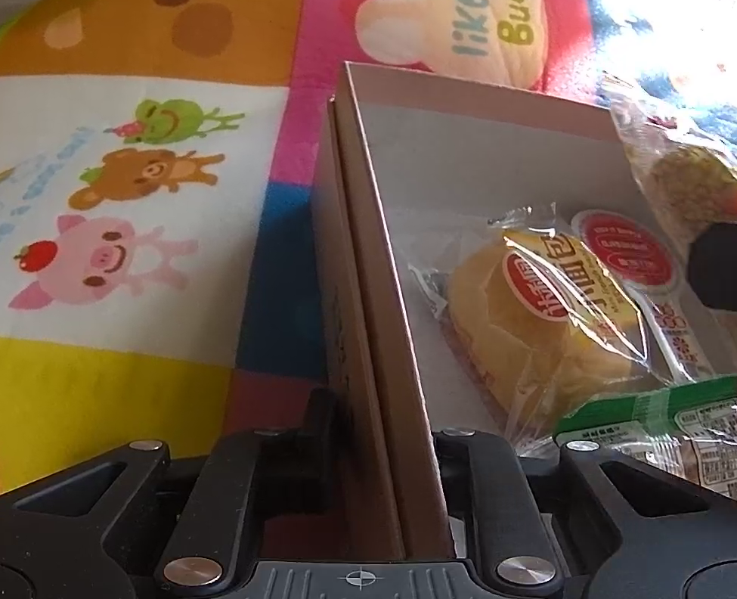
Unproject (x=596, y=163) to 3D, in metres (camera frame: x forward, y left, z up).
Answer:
(0.224, -0.098, 0.057)

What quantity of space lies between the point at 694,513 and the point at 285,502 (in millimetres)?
68

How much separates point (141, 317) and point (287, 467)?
10.8 cm

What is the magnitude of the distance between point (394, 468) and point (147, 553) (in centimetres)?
4.7

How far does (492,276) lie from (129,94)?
8.95 inches

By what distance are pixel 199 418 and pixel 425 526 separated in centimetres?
9.3

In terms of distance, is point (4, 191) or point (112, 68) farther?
point (112, 68)

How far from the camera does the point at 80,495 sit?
0.078 m

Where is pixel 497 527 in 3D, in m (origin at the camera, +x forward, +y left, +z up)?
(0.071, -0.017, -0.031)

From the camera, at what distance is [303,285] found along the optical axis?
0.203 m

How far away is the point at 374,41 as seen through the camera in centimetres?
31.7

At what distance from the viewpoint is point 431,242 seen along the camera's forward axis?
0.211 metres

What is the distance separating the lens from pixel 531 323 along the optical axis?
17.2 cm

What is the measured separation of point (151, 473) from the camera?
0.084 metres

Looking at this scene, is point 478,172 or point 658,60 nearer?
point 478,172

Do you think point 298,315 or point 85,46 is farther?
point 85,46

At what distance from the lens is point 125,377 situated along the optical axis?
164mm

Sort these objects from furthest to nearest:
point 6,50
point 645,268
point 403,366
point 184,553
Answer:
point 6,50 → point 645,268 → point 403,366 → point 184,553

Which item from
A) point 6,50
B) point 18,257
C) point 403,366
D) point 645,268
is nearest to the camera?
point 403,366

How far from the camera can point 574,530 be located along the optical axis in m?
0.082

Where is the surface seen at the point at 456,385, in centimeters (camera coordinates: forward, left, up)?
(17.8, -2.8, -2.7)

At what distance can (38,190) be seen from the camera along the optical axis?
0.231 metres

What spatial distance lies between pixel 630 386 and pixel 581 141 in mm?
104
